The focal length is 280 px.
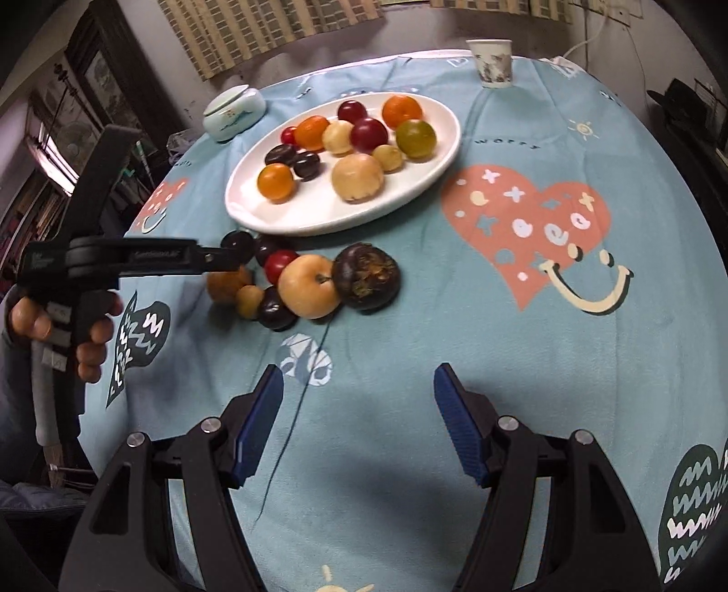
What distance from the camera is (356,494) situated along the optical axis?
132mm

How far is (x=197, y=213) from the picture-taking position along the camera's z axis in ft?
1.088

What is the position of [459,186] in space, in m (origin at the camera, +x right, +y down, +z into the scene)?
(0.085, -0.095, 0.216)

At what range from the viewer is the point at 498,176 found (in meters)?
0.210

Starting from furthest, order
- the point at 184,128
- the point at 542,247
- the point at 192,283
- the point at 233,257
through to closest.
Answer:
the point at 184,128, the point at 192,283, the point at 233,257, the point at 542,247

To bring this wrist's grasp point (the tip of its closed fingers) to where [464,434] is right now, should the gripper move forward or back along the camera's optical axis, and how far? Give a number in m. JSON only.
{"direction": "back", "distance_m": 0.051}

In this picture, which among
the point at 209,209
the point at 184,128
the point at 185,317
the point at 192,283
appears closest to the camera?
the point at 185,317

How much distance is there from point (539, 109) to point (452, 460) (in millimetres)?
398

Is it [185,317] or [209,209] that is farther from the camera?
[209,209]

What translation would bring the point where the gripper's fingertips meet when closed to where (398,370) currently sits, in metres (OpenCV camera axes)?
(0.022, 0.007, 0.036)

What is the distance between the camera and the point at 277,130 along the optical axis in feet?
1.039

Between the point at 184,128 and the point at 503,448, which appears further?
the point at 184,128

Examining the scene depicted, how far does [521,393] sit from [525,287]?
0.070m

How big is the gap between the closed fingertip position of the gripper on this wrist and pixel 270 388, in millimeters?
49

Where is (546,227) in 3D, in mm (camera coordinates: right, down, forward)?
(142, -53, 176)

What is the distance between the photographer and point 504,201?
0.196 meters

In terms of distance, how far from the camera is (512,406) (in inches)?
5.25

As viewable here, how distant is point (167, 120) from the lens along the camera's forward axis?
3.543 feet

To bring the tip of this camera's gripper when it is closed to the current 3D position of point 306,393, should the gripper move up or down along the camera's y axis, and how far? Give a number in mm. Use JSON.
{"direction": "down", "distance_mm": 26}

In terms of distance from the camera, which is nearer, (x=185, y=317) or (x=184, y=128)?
(x=185, y=317)

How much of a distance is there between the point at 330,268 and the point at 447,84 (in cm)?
38.0

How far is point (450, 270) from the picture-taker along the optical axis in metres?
0.185

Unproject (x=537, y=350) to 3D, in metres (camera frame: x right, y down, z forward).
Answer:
(0.107, 0.032, 0.142)

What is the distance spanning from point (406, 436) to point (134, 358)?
288 mm

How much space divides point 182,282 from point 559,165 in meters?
0.412

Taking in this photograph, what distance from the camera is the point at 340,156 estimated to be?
28.0 centimetres

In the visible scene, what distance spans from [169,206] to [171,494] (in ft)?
1.402
